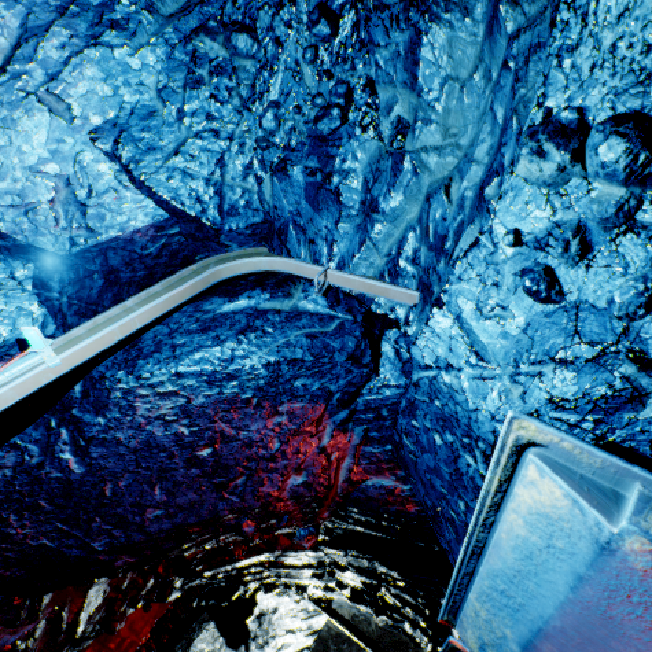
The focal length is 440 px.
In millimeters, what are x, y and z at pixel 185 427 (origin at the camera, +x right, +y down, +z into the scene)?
(-1046, 768, 3225)

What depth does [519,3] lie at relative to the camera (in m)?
2.32

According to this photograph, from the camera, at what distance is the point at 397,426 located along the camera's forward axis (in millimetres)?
2574

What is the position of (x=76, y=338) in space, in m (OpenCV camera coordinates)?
(-1.62, 0.09, 2.85)

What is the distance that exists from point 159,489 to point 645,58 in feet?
12.0

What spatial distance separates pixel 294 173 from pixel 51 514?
3.20 m

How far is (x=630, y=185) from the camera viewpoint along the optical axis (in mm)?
1215

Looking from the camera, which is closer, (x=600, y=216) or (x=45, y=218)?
(x=600, y=216)

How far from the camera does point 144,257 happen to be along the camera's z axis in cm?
359

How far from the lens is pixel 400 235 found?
3.11 m

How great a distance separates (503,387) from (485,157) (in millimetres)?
1591

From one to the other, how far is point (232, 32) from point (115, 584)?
5.34 m

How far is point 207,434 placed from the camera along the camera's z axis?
327cm

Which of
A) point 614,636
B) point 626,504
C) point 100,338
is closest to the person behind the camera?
point 626,504

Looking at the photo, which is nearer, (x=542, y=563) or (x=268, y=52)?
(x=542, y=563)

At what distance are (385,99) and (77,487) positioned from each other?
140 inches

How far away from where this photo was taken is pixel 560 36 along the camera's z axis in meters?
1.30

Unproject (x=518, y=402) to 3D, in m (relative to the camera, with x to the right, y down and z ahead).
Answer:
(0.69, 0.28, 1.56)

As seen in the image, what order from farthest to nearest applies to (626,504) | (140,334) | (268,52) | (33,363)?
(140,334)
(268,52)
(33,363)
(626,504)

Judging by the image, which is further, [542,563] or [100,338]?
[100,338]

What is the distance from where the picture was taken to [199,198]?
3.35 metres

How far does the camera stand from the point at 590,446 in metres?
1.24

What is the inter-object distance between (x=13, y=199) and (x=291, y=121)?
6.44 ft
